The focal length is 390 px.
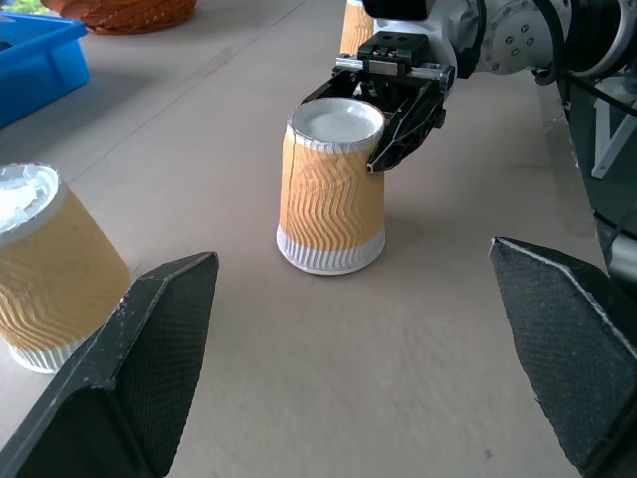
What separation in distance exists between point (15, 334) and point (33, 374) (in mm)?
33

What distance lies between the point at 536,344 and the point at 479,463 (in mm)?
135

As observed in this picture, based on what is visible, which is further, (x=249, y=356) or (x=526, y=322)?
(x=249, y=356)

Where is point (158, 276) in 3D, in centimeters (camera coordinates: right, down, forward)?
(-3.1, 0.7, 7.6)

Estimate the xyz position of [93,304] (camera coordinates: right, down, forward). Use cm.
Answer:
(-12.4, 3.5, 21.2)

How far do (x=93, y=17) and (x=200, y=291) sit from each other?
2.146ft

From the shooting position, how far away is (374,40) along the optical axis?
0.251 metres

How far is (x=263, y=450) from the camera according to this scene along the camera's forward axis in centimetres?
18.8

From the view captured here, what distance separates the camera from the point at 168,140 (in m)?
0.387

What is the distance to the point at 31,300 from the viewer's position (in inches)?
7.46

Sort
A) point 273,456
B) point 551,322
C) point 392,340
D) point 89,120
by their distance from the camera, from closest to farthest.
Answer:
point 551,322 → point 273,456 → point 392,340 → point 89,120

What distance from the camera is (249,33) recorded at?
593mm

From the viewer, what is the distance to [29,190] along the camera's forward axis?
0.621ft

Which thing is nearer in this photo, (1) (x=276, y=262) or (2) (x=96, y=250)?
(2) (x=96, y=250)

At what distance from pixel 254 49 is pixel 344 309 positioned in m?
0.449

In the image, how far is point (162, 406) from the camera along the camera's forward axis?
0.067 m

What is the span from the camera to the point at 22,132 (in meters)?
0.407

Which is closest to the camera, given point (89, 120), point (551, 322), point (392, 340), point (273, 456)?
point (551, 322)

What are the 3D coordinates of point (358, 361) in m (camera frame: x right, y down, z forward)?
(0.023, 0.068, 0.219)

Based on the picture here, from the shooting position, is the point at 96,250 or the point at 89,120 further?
the point at 89,120

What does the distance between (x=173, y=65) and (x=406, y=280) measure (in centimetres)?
44.4

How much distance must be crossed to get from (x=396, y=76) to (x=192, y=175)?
0.640 feet

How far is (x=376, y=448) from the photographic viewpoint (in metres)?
0.187
